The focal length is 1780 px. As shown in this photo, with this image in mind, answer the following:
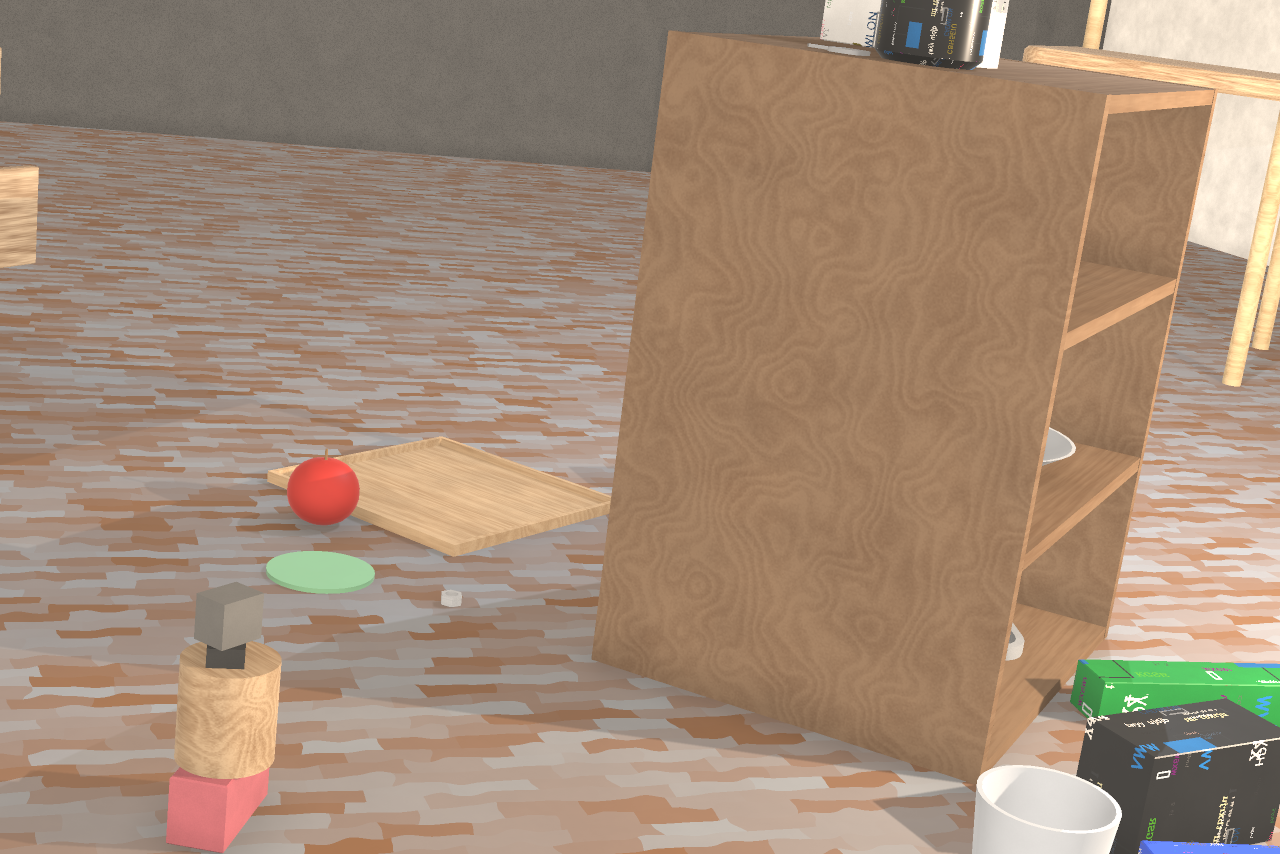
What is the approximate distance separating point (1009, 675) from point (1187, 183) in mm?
428

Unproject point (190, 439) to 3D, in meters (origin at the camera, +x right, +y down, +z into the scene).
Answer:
(-0.456, 0.013, 1.801)

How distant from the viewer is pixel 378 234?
3.092m

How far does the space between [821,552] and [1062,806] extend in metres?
0.307

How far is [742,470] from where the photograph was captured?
1285 mm

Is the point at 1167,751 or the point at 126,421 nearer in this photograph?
the point at 1167,751

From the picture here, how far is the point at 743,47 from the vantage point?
122.7 centimetres

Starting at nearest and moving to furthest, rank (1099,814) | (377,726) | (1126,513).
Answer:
(1099,814) → (377,726) → (1126,513)

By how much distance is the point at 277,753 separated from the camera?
3.804 ft

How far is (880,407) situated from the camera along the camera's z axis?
122.6 centimetres

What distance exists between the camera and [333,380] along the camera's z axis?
6.875 ft

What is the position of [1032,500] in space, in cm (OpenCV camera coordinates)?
(26.3, 4.9, 119.1)

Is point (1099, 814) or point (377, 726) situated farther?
point (377, 726)

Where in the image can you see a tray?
(460, 495)

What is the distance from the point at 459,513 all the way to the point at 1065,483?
0.572 meters

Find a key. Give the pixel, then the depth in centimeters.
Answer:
(841, 50), 124.2 centimeters

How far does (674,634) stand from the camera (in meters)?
1.336

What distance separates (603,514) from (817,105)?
2.031ft

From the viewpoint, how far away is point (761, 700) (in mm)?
1311
